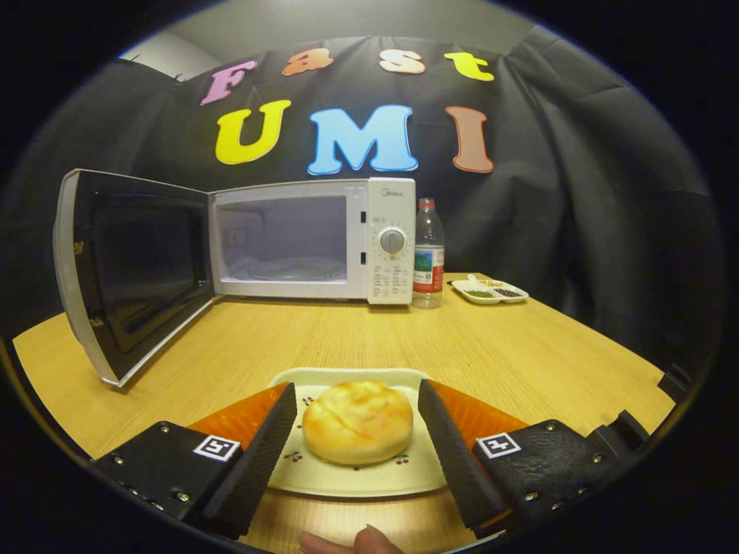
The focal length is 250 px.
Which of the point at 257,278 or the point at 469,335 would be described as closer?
the point at 469,335

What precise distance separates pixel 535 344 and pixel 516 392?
13.1 centimetres

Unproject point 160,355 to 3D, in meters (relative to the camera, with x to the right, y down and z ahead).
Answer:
(-0.287, 0.120, 0.241)

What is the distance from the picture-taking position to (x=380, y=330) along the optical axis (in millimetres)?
356

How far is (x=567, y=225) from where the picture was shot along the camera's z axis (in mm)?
624

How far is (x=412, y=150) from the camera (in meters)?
0.675

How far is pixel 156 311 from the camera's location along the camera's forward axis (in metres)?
0.263

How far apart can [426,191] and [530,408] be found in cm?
69.3

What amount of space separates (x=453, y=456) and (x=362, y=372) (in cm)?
15.5

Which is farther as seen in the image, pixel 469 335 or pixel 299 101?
pixel 299 101

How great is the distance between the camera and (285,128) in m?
0.678

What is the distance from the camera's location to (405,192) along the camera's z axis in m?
0.374

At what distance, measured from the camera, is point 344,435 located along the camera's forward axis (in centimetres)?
11.5

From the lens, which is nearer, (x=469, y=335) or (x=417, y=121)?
(x=469, y=335)

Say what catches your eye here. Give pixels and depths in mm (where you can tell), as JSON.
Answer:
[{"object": "counter", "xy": [514, 354], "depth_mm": 274}, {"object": "small divided dish", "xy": [489, 291], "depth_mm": 518}, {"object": "water bottle", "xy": [429, 254]}, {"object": "bun", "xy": [358, 422], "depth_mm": 122}, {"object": "microwave door", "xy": [128, 269]}, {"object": "pale plate", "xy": [352, 477]}]

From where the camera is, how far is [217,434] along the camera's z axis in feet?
0.230

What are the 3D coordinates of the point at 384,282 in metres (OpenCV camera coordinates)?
(0.025, 0.011, 0.421)

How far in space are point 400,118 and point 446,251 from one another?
518 mm
